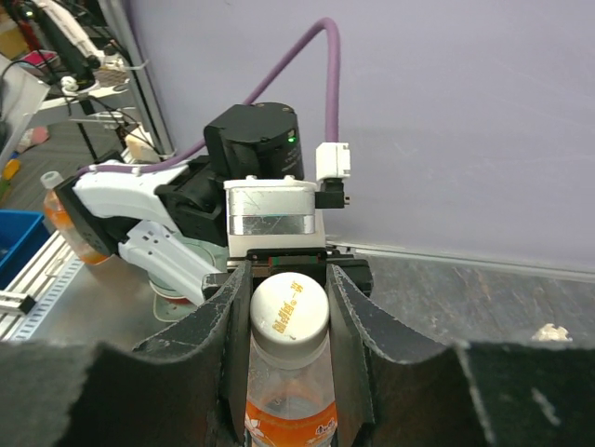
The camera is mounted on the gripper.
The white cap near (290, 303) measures 19 millimeters across.
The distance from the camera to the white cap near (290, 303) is 114 millimeters.
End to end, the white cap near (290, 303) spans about 32 millimeters.
